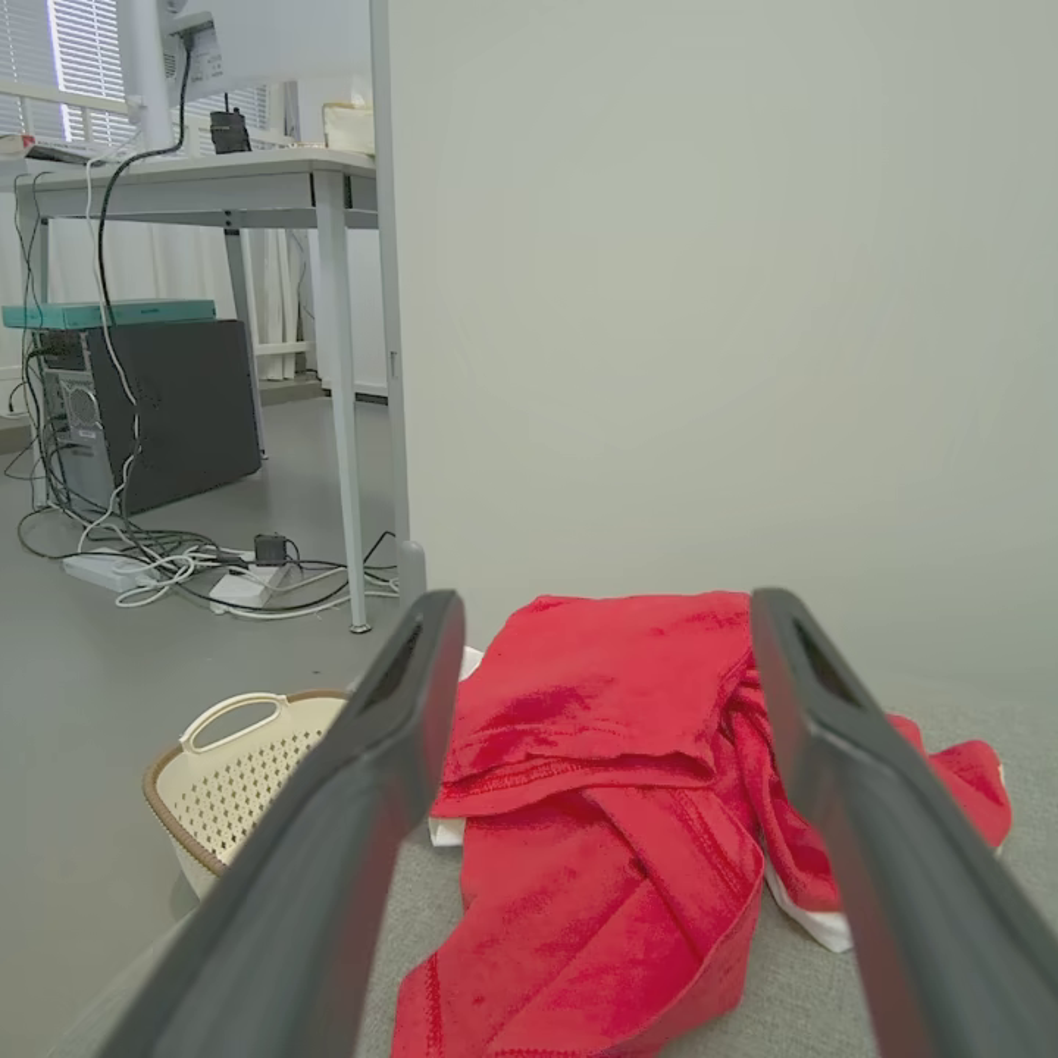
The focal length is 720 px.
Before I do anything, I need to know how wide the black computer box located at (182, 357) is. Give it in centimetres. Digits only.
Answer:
51.6
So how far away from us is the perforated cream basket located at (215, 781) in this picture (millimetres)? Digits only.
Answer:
737
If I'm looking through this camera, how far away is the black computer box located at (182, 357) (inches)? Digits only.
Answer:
70.7
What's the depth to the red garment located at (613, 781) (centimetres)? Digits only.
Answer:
27.2
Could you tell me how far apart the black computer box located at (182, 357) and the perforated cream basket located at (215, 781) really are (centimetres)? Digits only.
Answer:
147.0
